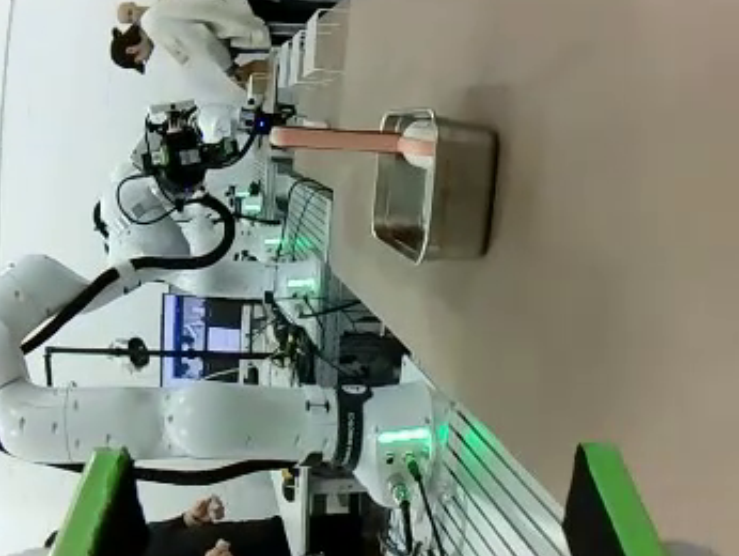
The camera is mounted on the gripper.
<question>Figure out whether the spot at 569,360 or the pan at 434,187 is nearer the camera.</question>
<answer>The spot at 569,360 is in front.</answer>
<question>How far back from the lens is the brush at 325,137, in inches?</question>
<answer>Its depth is about 25.6 in.</answer>
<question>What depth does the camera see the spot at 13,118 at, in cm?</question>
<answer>440.9 cm, roughly.</answer>
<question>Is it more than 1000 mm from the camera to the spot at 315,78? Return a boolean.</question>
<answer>True</answer>
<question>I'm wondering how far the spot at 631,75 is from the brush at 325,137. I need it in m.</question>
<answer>Close to 0.296 m.</answer>
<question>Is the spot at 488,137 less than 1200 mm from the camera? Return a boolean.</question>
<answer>True</answer>
